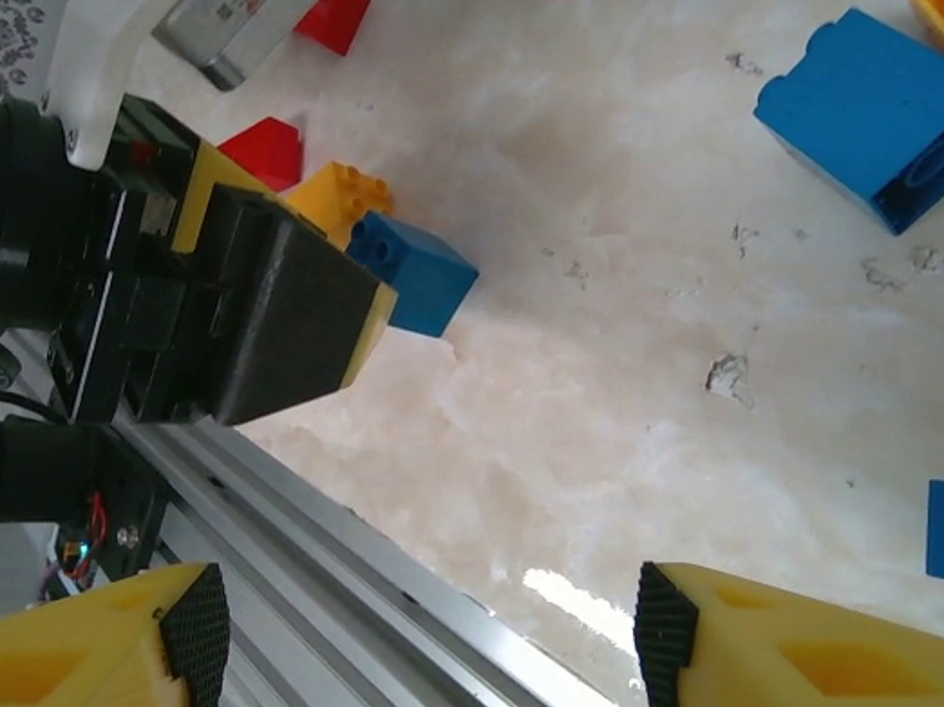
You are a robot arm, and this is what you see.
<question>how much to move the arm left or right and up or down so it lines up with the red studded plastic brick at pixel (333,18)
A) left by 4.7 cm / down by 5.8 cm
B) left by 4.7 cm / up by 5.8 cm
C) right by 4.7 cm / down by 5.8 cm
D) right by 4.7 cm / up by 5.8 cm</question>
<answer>B</answer>
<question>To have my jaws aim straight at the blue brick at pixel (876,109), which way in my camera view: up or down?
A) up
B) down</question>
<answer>A</answer>
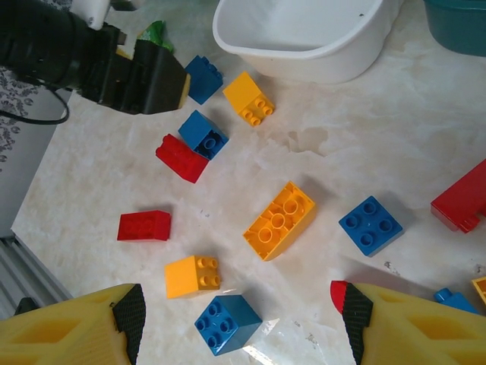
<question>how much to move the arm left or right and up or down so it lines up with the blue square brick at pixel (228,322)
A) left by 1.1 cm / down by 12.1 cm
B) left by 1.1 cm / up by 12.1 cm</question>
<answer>A</answer>
